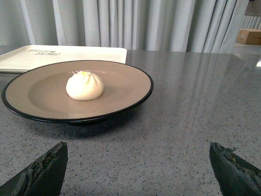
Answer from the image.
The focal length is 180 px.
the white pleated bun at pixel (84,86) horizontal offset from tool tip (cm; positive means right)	-6.2
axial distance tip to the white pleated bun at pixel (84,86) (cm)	16.3
